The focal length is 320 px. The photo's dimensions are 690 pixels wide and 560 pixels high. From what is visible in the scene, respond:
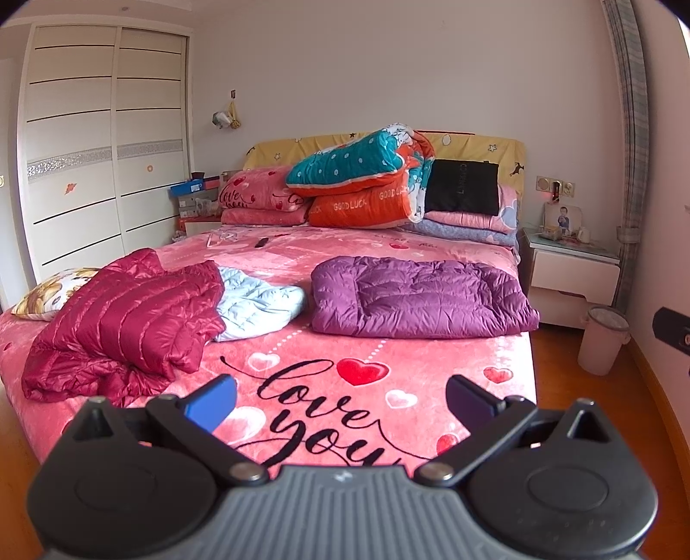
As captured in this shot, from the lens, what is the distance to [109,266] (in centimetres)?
57.4

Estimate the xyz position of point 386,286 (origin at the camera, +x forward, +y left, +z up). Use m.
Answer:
(0.681, -0.096, 0.034)

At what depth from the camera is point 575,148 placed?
1299mm

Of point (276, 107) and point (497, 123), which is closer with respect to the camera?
point (497, 123)

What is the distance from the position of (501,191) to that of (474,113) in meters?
0.57

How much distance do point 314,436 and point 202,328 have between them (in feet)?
0.92

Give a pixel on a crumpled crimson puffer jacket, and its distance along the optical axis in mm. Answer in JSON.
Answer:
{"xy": [125, 328], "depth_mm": 420}

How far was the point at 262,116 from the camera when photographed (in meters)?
2.07

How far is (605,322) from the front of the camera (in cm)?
102.4

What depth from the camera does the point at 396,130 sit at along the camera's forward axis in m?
1.27

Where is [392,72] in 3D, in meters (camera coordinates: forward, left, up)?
(1.585, -0.314, 1.420)

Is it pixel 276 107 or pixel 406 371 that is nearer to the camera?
pixel 406 371

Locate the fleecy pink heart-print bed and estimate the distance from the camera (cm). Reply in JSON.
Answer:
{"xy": [388, 358], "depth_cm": 56.0}

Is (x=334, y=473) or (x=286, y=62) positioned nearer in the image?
(x=334, y=473)

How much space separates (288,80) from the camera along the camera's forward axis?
1.87 metres

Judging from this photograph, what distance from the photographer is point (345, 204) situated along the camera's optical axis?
57.78 inches

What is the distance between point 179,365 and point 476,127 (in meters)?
1.86

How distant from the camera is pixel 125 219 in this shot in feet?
6.66

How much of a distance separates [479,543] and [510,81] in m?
2.05
